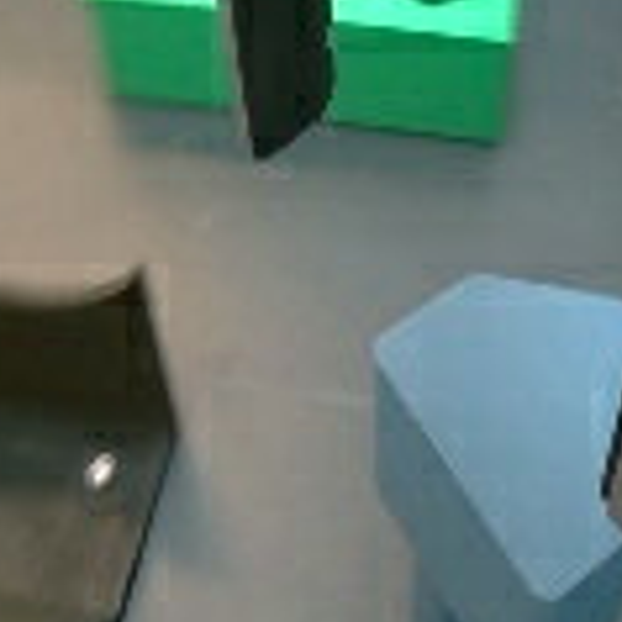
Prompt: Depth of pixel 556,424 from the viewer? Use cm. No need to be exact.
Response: 18 centimetres

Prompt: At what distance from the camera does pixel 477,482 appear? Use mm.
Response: 168 millimetres

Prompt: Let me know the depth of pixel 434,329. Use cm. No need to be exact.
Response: 19 centimetres

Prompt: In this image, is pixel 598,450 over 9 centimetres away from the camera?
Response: yes

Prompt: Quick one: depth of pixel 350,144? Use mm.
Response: 472 millimetres

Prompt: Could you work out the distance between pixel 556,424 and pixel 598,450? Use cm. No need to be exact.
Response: 1 centimetre

